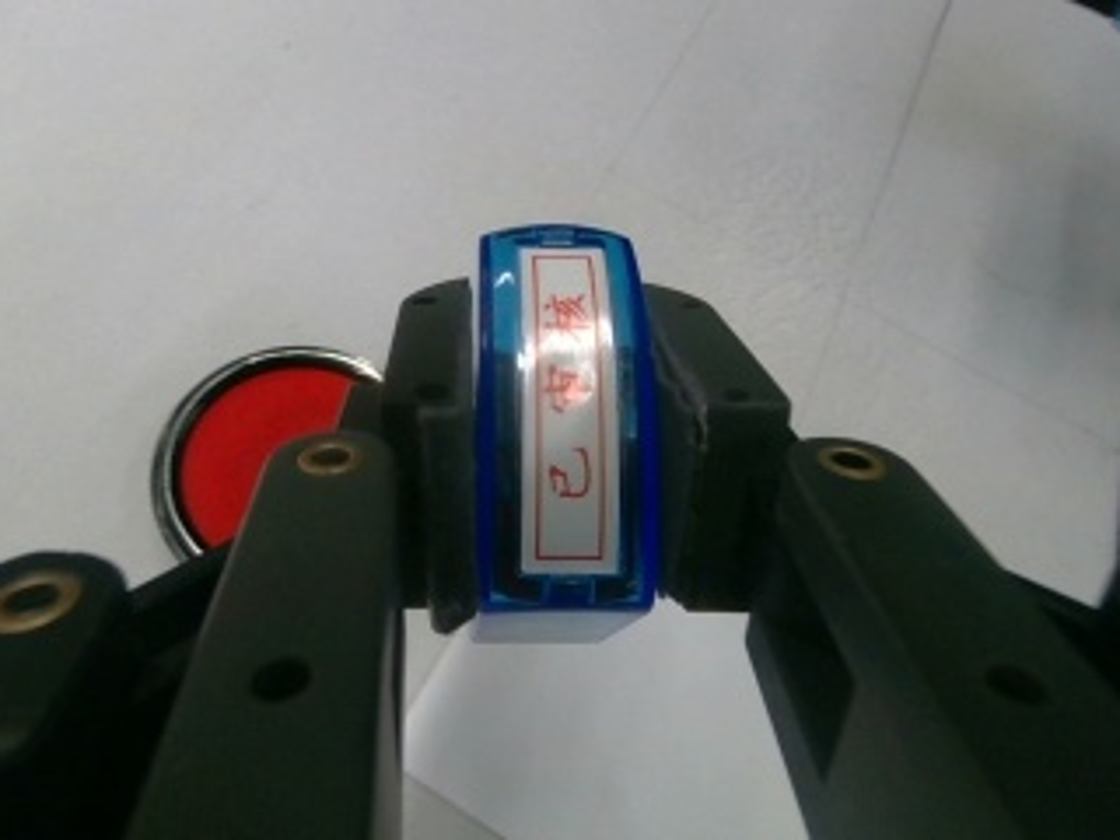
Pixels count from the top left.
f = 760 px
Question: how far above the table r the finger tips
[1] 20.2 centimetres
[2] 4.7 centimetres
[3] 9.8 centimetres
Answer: 3

